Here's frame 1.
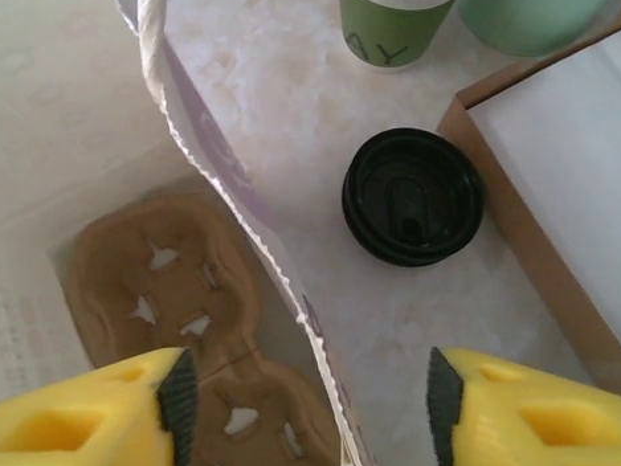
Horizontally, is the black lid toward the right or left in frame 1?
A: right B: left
A
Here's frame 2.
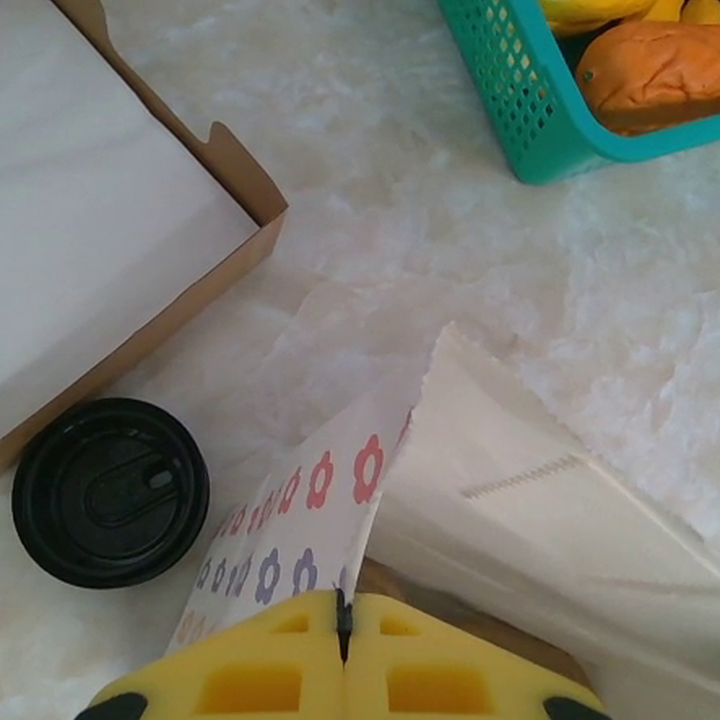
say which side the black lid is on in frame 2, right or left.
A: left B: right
A
